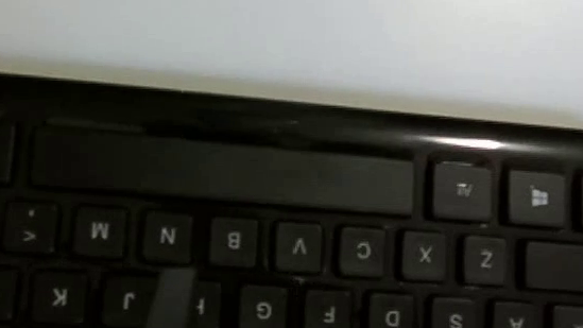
Give me the depth of the keyboard seen at <223, 175>. Measure in centimeters.
=> 22.4 cm
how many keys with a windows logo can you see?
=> there's just one key with a windows logo.
Compare the depth of the surface at <33, 301> and the surface at <290, 57>; which is closer to the camera?
=> The surface at <33, 301>
Tell me the distance from the viewpoint to the surface at <376, 168>. Measure in centimeters.
=> 23.2 cm
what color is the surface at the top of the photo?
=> it's a pale whitish grey.
How far away from the viewer does the surface at <114, 321> sit in centimeters?
=> 21.1 cm
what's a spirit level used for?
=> it's used to check whether a surface is perfectly horizontal or vertical.
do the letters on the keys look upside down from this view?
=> yes, they do
